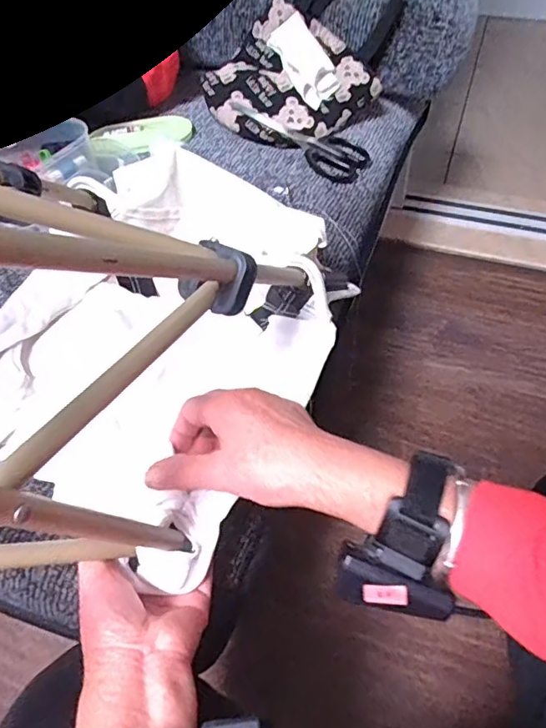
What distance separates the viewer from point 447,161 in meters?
1.39

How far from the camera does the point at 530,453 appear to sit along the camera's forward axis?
2.777ft

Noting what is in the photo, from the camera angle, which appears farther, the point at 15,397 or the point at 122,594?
the point at 15,397

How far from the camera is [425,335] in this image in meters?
1.00

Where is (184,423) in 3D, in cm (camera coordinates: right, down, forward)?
(-6.2, 4.2, 37.6)

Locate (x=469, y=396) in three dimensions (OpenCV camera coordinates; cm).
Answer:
(33.9, 5.6, 90.8)

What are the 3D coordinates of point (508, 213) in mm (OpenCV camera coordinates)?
(525, -336, 1159)

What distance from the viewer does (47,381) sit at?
0.45 metres

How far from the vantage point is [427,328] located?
1014mm

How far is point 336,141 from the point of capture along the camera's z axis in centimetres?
69.1

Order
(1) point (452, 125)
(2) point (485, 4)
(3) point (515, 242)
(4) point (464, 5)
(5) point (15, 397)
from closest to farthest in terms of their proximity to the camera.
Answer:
(5) point (15, 397)
(4) point (464, 5)
(3) point (515, 242)
(1) point (452, 125)
(2) point (485, 4)

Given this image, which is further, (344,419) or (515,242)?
(515,242)

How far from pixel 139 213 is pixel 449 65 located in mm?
521

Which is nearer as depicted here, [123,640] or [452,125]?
[123,640]

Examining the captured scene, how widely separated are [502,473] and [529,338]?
28.4cm

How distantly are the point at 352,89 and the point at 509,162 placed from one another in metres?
0.77

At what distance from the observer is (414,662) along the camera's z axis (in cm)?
68.3

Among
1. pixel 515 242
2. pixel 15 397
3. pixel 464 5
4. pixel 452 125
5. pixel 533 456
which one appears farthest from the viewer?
pixel 452 125

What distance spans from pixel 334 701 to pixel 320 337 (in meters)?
0.51

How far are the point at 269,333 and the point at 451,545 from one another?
0.26 meters

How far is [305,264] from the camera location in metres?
0.42

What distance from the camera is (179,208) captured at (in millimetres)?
507

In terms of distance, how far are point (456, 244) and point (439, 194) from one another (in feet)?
0.54
